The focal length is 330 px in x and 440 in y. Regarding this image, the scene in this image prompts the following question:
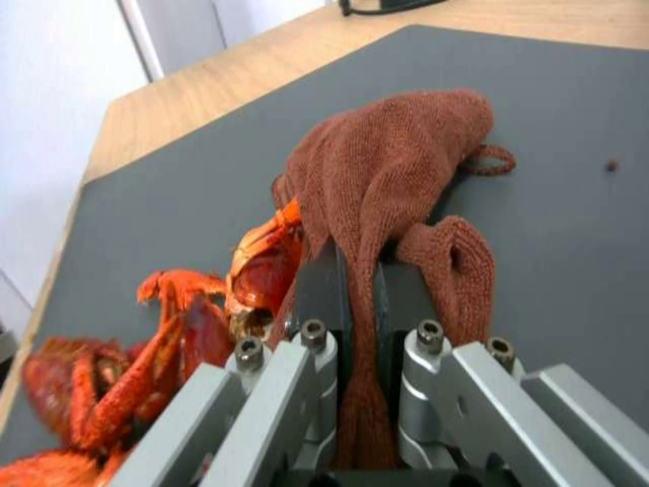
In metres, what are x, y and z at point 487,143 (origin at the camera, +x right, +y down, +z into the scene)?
(0.106, -0.050, 0.218)

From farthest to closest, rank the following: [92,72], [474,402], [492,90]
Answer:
[92,72] > [492,90] > [474,402]

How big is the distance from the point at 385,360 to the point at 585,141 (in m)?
0.18

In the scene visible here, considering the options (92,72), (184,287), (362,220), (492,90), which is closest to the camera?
(362,220)

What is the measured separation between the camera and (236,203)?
0.24m

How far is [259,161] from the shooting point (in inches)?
10.99

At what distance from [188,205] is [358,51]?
26.1 cm

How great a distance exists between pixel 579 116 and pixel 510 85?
0.06 meters

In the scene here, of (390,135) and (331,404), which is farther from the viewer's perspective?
(390,135)

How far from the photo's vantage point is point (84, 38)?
64.6cm

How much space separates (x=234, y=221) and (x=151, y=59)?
2.053 feet

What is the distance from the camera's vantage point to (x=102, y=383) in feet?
0.45

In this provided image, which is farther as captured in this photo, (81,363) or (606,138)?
(606,138)

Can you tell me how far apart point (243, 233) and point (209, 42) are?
0.76 meters

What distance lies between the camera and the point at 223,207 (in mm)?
246

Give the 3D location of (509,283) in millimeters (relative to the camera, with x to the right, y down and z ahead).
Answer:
(81, 13, 146)

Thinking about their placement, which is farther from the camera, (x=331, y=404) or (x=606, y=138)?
(x=606, y=138)

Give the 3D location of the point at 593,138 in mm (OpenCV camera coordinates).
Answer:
(157, -47, 193)

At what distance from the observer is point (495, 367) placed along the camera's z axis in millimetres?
72

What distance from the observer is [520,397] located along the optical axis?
0.07 m

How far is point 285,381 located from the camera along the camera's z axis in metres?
0.07

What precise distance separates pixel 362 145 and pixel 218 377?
0.10m

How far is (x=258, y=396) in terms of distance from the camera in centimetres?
6.9
